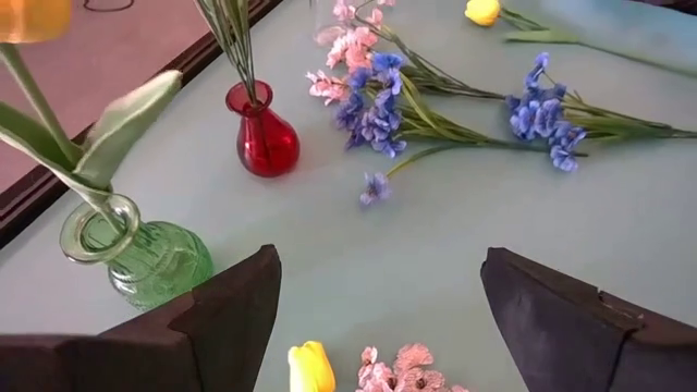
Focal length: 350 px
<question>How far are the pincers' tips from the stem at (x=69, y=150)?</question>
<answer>Around 14.2 cm</answer>
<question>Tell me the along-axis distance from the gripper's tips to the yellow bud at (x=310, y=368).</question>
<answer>Around 11.8 cm</answer>
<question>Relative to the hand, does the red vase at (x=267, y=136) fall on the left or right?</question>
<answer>Left</answer>
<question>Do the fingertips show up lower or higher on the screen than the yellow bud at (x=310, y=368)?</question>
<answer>Higher</answer>
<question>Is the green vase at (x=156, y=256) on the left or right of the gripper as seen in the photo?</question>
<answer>Left</answer>
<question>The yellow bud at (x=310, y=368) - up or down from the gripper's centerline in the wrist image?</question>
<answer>Down</answer>
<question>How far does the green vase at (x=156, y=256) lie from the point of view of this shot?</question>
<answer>Around 26.5 cm</answer>
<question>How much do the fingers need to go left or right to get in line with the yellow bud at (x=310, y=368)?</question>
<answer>4.3 cm left</answer>
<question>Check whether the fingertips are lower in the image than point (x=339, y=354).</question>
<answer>No</answer>
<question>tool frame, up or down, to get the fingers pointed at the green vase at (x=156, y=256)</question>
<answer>Down</answer>
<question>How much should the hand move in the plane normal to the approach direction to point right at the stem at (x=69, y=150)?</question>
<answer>13.0 cm left; 2.4 cm up</answer>
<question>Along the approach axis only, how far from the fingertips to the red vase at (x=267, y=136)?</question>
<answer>Around 25.8 cm</answer>
